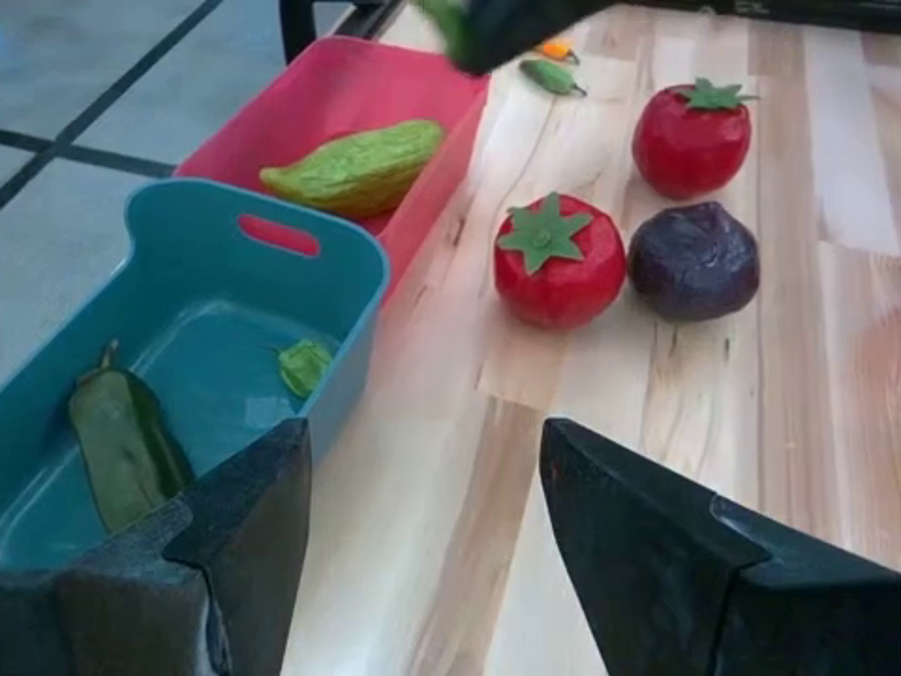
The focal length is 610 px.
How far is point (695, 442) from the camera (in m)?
0.29
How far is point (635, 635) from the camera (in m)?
0.07
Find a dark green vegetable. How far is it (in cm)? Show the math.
Position in the image: (124, 442)
Opposite edges: (81, 454), (163, 413)
Span in the image = √((163 − 81)² + (454 − 413)²) = 92 px
Real span ≈ 4.0 cm
Distance = focal length × real span / span in the image = 610 × 4.0 / 92 = 26.5 cm
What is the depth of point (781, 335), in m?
0.33
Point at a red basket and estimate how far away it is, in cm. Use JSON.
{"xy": [363, 115], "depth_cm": 44.5}
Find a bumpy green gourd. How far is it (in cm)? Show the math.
Position in the image: (353, 168)
Opposite edges: (347, 136), (367, 218)
Span in the image = √((367 − 347)² + (218 − 136)²) = 84 px
Real span ≈ 5.1 cm
Distance = focal length × real span / span in the image = 610 × 5.1 / 84 = 37.0 cm
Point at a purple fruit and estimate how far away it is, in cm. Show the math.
Position in the image: (695, 261)
Opposite edges: (684, 207), (703, 320)
Span in the image = √((703 − 684)² + (320 − 207)²) = 115 px
Real span ≈ 5.9 cm
Distance = focal length × real span / span in the image = 610 × 5.9 / 115 = 31.3 cm
